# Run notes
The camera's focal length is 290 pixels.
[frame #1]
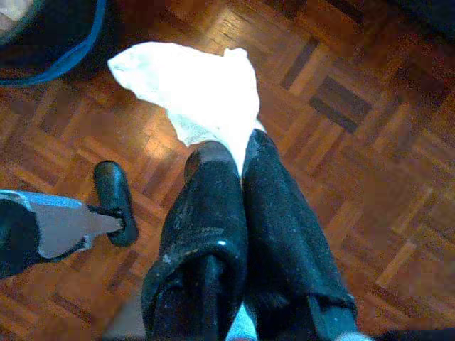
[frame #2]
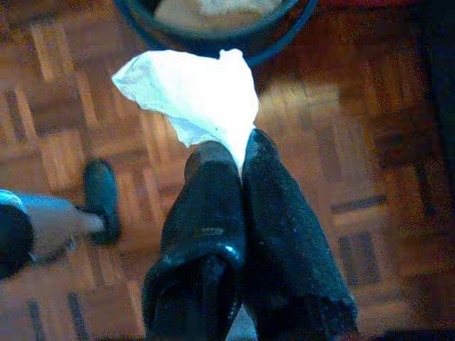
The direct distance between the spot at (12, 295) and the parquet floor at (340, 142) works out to 821 mm.
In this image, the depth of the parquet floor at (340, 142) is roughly 595 mm.
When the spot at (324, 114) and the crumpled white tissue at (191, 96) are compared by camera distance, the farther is the spot at (324, 114).
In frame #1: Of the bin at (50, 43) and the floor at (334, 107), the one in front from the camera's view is the bin.
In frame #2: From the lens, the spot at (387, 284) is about 602 mm away.
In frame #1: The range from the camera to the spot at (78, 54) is 429 mm.
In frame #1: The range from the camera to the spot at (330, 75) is 616 mm.
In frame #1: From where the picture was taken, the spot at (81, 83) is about 617 mm away.
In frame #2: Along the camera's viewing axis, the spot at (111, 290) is 647 mm out.
